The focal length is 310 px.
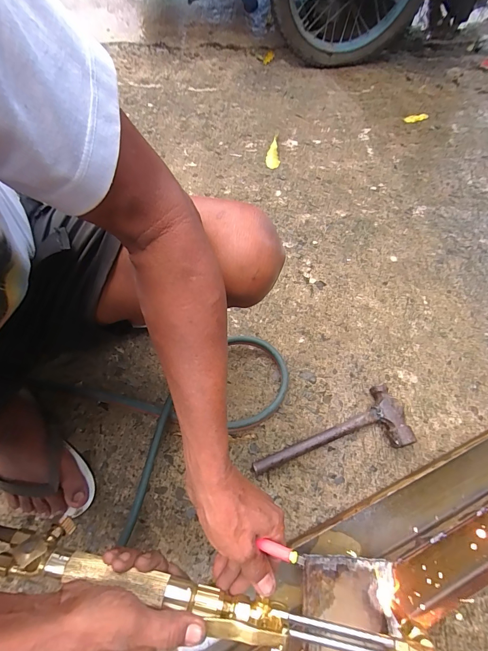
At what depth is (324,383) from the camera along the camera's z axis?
554mm

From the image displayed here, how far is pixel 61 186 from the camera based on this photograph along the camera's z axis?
7.04 inches

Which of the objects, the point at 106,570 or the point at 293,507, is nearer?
the point at 106,570

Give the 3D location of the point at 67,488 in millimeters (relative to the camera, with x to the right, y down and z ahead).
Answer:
(-259, 242, 449)

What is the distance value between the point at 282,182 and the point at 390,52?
2.686 ft

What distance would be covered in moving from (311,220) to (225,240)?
20.66 inches

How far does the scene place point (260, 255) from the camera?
0.999 ft

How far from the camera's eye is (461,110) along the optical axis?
0.953 m

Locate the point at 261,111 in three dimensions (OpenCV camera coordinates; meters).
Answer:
(0.060, -0.708, 1.043)

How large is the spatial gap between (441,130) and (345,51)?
1.580 ft

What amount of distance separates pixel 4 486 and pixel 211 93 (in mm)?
1209

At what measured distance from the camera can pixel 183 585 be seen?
0.305 meters

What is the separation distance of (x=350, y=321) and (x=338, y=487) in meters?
0.309

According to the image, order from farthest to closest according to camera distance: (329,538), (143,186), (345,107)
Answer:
(345,107)
(329,538)
(143,186)

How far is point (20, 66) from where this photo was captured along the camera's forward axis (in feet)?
0.468

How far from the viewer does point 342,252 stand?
716 mm

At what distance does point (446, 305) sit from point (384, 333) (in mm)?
157

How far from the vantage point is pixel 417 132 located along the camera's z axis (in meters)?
0.938

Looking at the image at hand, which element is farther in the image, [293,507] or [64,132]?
[293,507]

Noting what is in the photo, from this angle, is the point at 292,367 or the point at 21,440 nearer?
the point at 21,440

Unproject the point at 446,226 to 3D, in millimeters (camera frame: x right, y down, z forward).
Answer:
(495, -240, 749)

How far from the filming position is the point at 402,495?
0.467 m

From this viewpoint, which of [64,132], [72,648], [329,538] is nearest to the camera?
[64,132]
